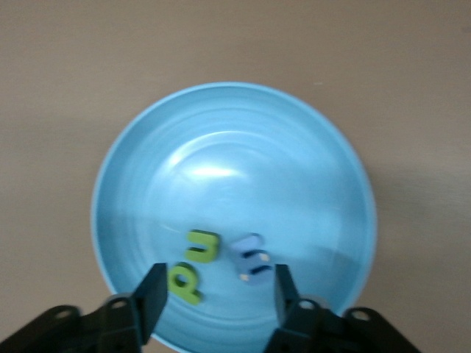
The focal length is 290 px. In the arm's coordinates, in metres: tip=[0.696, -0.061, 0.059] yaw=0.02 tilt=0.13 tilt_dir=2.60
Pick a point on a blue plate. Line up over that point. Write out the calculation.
Blue plate: pixel (235, 146)
Going straight down, the gripper lands at: (232, 260)
Gap right in the image ~ 0.005 m
Gap up in the image ~ 0.086 m
Image right, in the arm's axes = (cos(yaw), sin(yaw)) = (cos(0.02), sin(0.02)) = (1.000, 0.020)
Image up, in the arm's axes = (-sin(yaw), cos(yaw)) = (-0.020, 1.000)
Move = gap right * image right + gap up * image up = 0.005 * (1.000, 0.020) + 0.086 * (-0.020, 1.000) = (0.003, 0.086) m
Goal = tip + move = (0.696, -0.061) + (0.003, 0.086) = (0.699, 0.025) m
Distance to move = sqrt(0.003**2 + 0.086**2) = 0.086 m
Lined up already (within 0.02 m)? 0.086 >= 0.02, so no
